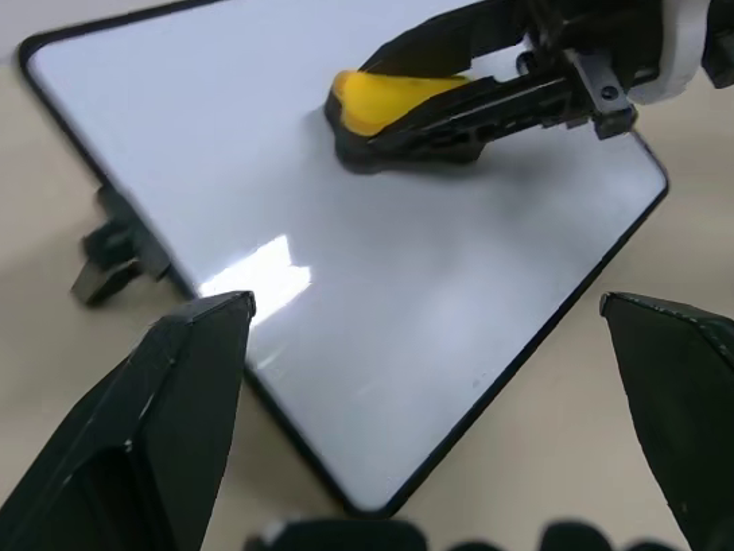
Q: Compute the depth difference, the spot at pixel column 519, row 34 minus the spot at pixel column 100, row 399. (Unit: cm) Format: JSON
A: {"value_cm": 14.6}
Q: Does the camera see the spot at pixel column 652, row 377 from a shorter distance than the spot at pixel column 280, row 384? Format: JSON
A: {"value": true}
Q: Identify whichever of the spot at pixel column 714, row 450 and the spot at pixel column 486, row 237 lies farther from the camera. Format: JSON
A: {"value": "spot at pixel column 486, row 237"}
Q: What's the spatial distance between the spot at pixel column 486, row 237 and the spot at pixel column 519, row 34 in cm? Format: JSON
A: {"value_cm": 8.4}
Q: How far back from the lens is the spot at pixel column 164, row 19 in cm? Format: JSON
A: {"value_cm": 18.8}
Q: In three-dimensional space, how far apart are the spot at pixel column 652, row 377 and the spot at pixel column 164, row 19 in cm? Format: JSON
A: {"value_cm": 18.9}
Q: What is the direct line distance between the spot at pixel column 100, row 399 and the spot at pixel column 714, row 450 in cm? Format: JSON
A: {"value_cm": 7.9}
